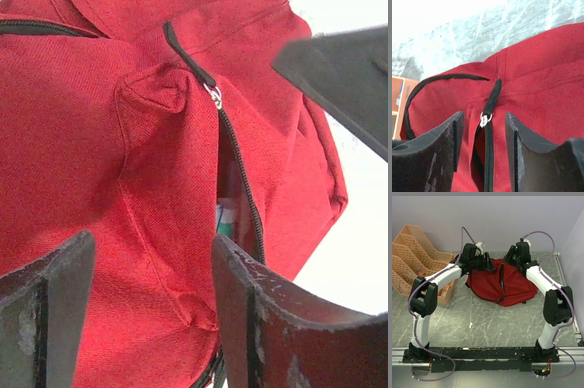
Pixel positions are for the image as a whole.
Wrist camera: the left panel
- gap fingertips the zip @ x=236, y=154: 0.081m
